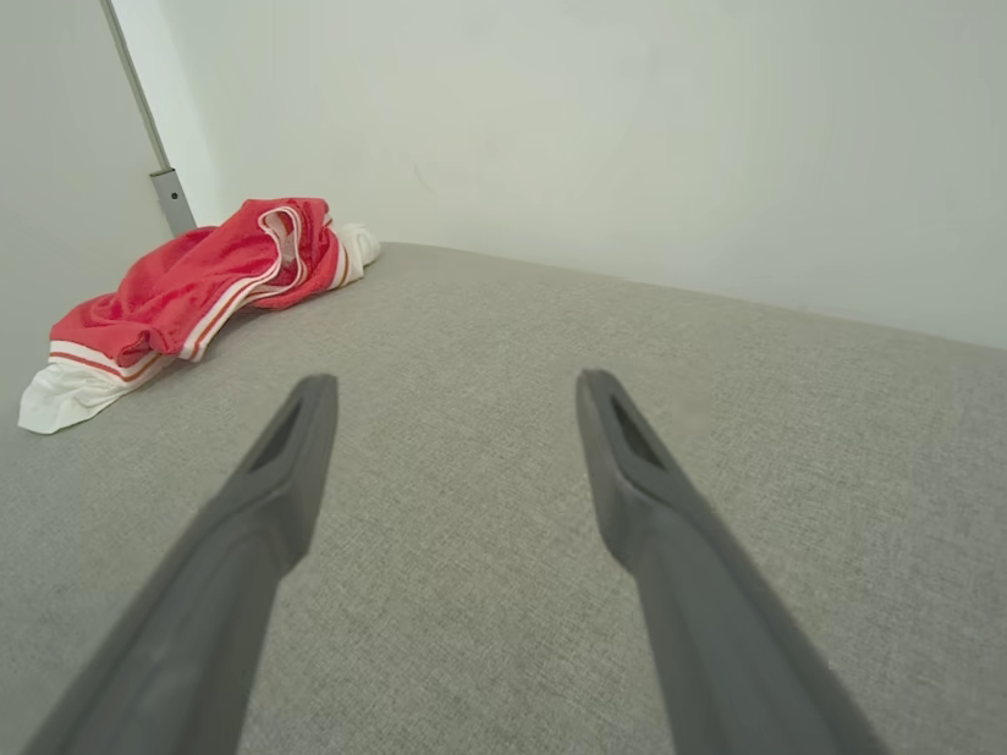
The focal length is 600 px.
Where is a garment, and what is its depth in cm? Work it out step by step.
Location: (197, 296)
Edges: (32, 381), (335, 222)
Span in the image = sqrt((335 - 32)^2 + (381 - 222)^2) = 342 px
True span ≈ 25.3 cm
Depth = focal length * true span / span in the image = 600 * 25.3 / 342 = 44.4 cm
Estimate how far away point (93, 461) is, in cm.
34.1
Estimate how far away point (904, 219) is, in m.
0.45
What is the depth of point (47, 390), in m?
0.40
